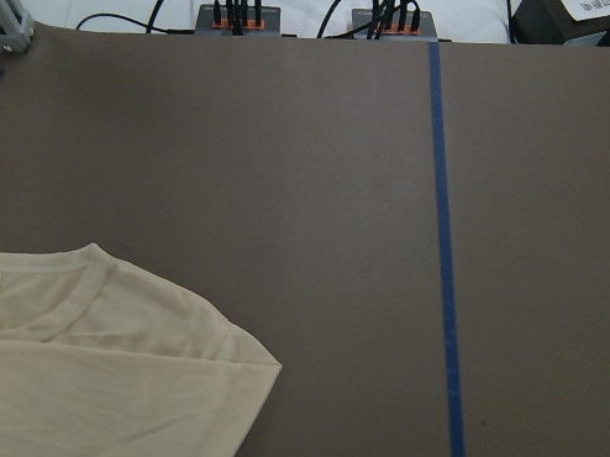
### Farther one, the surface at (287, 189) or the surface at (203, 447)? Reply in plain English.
The more distant is the surface at (287, 189).

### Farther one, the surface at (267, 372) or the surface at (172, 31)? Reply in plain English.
The more distant is the surface at (172, 31).

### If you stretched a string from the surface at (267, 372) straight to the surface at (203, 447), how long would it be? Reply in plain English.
approx 7.0 cm

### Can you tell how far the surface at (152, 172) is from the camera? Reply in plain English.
Close to 48.1 cm.

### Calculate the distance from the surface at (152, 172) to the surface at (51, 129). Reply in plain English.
Somewhere around 9.9 cm.

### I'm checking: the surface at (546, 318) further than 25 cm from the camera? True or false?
true

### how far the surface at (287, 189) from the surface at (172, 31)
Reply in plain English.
approx 28.8 cm

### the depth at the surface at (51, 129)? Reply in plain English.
I'd estimate 49.0 cm.

